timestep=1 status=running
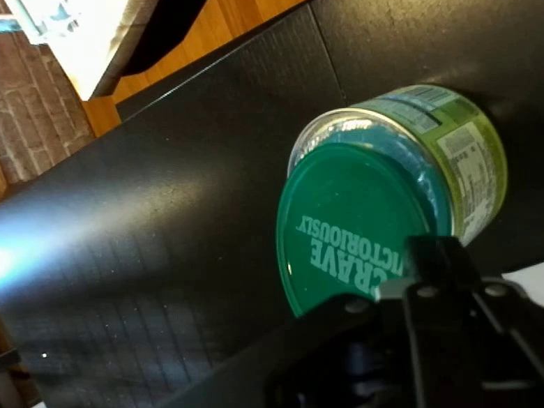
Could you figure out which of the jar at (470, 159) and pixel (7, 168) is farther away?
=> pixel (7, 168)
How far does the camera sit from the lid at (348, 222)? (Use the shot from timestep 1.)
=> ~19.9 cm
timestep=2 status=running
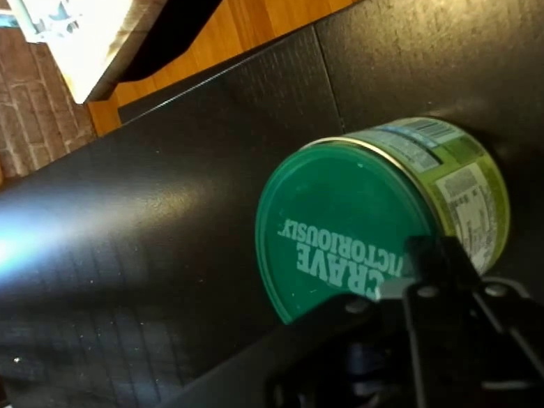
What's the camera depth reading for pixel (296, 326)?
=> ~11.2 cm
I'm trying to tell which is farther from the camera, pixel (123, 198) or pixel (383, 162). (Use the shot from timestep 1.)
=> pixel (123, 198)
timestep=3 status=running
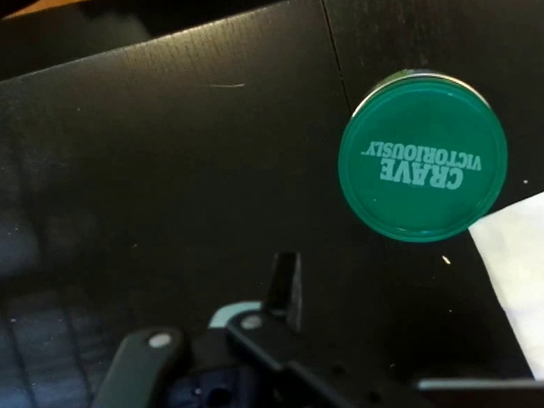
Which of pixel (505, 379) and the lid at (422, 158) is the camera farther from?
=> pixel (505, 379)
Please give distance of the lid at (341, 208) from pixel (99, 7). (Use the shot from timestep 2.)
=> ~32.6 cm
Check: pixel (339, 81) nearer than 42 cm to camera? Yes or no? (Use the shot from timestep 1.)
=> yes
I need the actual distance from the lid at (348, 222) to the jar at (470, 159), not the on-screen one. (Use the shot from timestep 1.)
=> ~6.0 cm
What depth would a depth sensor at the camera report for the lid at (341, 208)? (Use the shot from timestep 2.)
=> ~19.4 cm
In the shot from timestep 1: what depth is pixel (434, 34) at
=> ~23.6 cm
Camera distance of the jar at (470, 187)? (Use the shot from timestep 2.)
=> ~19.2 cm
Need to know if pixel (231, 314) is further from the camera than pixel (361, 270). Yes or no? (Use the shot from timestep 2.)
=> yes
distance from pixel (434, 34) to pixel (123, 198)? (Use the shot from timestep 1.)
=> ~36.6 cm
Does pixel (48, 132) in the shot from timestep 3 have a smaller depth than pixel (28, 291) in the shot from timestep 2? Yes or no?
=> yes
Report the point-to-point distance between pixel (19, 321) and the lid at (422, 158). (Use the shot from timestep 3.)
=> ~36.1 cm
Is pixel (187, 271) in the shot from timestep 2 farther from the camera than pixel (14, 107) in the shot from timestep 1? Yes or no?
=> no
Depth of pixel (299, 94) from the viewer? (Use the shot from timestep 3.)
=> ~34.0 cm
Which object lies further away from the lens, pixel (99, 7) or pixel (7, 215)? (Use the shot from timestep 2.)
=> pixel (7, 215)
